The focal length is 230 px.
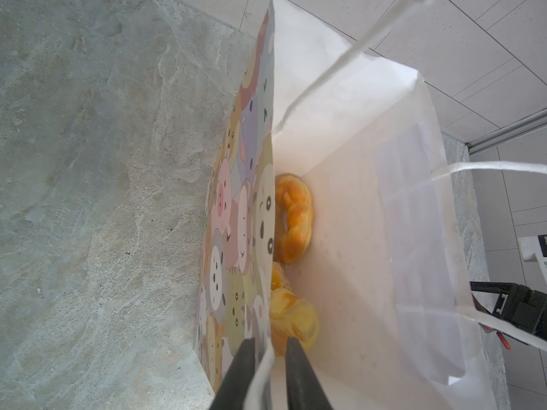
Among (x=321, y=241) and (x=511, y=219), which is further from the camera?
(x=511, y=219)

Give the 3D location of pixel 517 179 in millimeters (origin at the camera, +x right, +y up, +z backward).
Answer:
(710, 70, -669)

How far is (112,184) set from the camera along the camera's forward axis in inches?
11.76

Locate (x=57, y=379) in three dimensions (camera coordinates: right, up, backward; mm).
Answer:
(-228, -172, -234)

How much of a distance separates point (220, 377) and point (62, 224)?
0.25 metres

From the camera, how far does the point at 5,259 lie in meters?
0.24

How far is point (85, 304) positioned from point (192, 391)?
0.16m

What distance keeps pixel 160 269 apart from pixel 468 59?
0.73m

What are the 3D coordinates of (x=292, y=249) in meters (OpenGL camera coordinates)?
(0.025, -0.055, -0.294)

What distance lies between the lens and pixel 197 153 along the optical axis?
1.171 feet

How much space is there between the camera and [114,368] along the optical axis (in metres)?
0.26

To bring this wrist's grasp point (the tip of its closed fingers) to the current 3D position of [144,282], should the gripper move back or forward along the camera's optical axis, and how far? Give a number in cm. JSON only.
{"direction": "forward", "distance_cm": 19.5}

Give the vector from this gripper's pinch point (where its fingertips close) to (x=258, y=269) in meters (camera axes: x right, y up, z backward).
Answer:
(-0.007, 0.026, -0.014)

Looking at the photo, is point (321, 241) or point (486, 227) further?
point (486, 227)

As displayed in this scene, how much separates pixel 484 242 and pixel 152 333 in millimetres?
898

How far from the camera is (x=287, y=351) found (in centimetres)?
8.2

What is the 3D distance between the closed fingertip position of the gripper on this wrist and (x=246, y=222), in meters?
0.07

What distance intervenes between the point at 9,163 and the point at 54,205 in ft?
0.20

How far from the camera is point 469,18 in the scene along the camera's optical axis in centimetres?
45.6

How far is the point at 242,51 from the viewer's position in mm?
442

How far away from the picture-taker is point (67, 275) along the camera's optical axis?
0.846 ft

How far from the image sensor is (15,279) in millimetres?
240

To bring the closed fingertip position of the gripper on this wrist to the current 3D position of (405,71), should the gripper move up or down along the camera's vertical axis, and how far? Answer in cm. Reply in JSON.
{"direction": "up", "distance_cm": 13.4}

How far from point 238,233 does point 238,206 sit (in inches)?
0.69

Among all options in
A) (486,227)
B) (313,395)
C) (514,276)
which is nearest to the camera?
(313,395)

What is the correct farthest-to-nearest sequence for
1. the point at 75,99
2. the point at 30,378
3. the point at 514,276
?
the point at 514,276, the point at 75,99, the point at 30,378

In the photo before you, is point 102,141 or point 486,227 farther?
point 486,227
